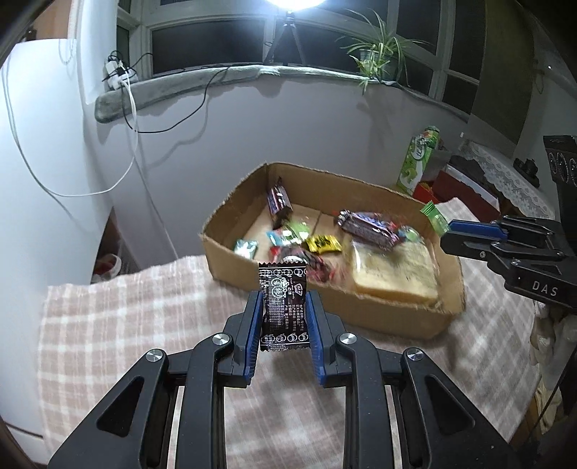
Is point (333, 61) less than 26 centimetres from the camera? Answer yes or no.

No

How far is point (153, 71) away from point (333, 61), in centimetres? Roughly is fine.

99

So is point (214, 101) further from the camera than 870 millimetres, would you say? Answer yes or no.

No

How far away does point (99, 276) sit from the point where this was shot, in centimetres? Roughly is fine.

48

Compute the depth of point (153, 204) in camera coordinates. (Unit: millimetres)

579

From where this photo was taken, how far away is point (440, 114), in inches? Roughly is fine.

28

